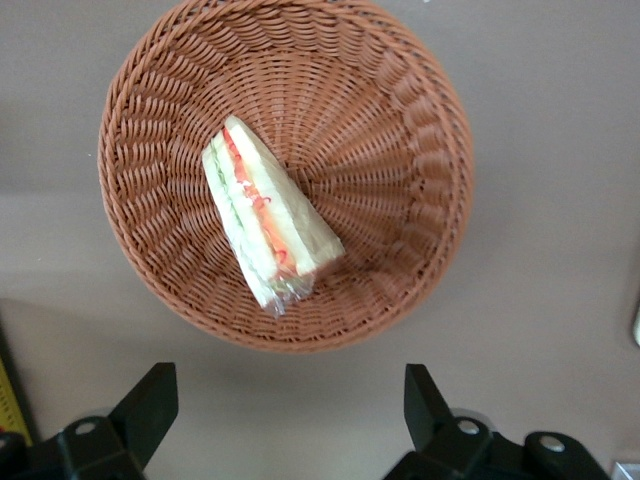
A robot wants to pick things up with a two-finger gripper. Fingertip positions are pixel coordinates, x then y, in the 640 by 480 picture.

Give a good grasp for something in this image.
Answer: [[220, 263], [312, 202]]

